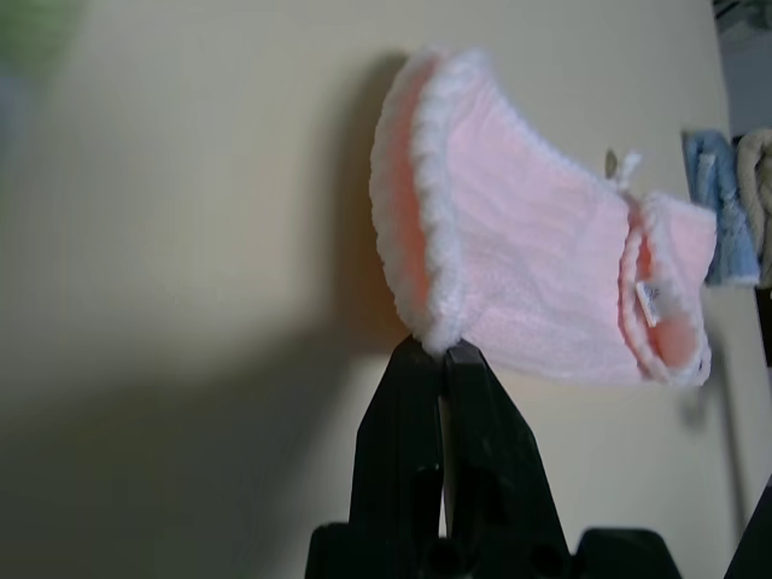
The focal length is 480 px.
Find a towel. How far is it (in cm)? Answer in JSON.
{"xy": [708, 153], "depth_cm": 48.5}
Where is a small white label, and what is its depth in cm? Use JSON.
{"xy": [658, 304], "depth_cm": 26.0}
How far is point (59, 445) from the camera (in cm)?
9.8
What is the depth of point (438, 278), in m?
0.115
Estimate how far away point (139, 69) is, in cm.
11.6
